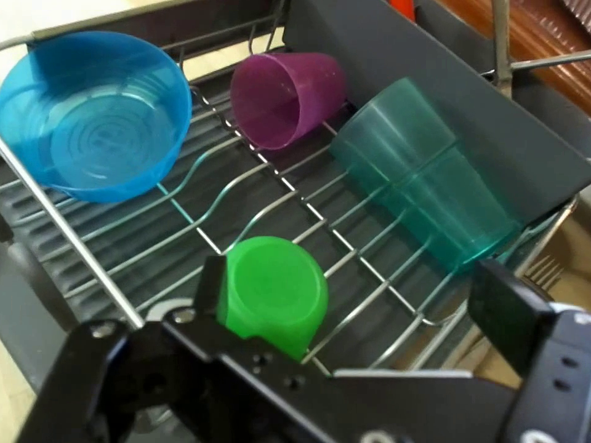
Camera-to-spot at (368, 178) range?
a) 154 mm
b) 237 mm
c) 565 mm
d) 366 mm
=> d)
Camera-to-spot at (47, 66) range?
a) 549 mm
b) 294 mm
=> b)
Camera-to-spot at (369, 362) range?
a) 215 mm
b) 325 mm
=> b)
Camera-to-spot at (354, 29) range?
a) 135 mm
b) 407 mm
c) 234 mm
d) 78 mm
=> b)
Camera-to-spot at (531, 208) range?
a) 79 mm
b) 36 mm
c) 173 mm
d) 378 mm
=> d)
Camera-to-spot at (425, 250) range?
a) 42 mm
b) 181 mm
c) 87 mm
d) 378 mm
=> d)
Where along the depth axis is the spot at (39, 405), counting from the camera?
a) 144 mm
b) 45 mm
c) 257 mm
d) 81 mm
=> d)
Can you estimate how far the spot at (354, 29) is from the spot at (369, 362)?
a) 152 mm
b) 284 mm
=> b)
